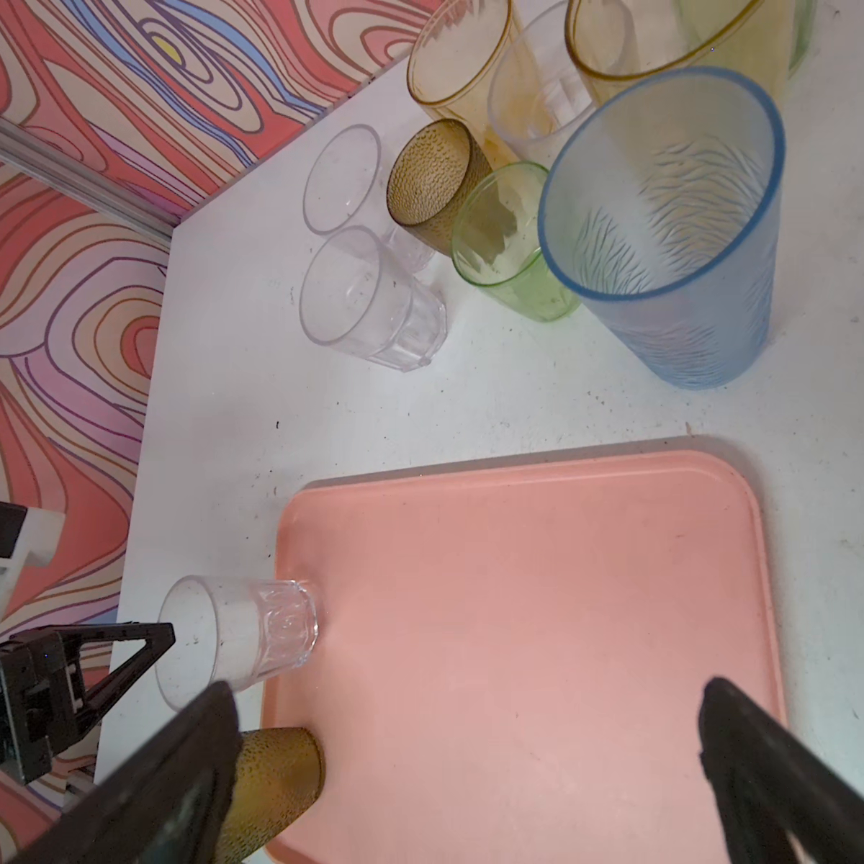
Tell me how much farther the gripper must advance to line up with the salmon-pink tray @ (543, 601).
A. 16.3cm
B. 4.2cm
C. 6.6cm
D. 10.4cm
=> A. 16.3cm
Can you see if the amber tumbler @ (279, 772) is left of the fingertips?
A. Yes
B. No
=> A. Yes
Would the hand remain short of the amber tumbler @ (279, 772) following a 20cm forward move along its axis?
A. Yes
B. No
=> B. No
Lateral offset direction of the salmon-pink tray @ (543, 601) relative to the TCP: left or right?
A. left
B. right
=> B. right
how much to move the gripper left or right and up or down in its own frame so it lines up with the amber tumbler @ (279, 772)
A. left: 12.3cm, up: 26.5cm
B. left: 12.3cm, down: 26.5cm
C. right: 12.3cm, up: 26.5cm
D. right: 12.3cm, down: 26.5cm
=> B. left: 12.3cm, down: 26.5cm
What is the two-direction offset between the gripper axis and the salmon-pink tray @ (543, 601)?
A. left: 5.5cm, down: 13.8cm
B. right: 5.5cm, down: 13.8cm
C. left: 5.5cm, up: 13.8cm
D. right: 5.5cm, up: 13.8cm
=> B. right: 5.5cm, down: 13.8cm
